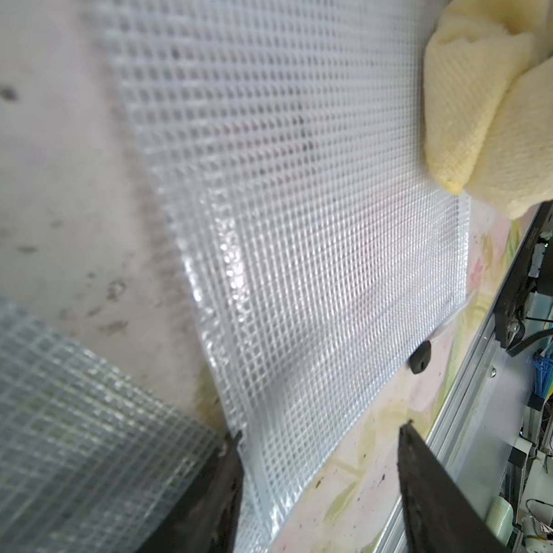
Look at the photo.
**Question:** Robot, how far up or down in your own frame do you need to shift to line up with the soft yellow ribbed cloth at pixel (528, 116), in millimetres? A rough figure will do.
**Answer:** Estimate: 84 millimeters up.

**Question:** What advance is still needed to bring the fingertips level with the soft yellow ribbed cloth, in millimetres? A rough figure will do.
**Answer:** Approximately 54 millimeters.

**Question:** Estimate the left/right move needed to align the gripper with the soft yellow ribbed cloth. Use millimetres. A rough figure will do.
**Answer:** Approximately 71 millimeters right.

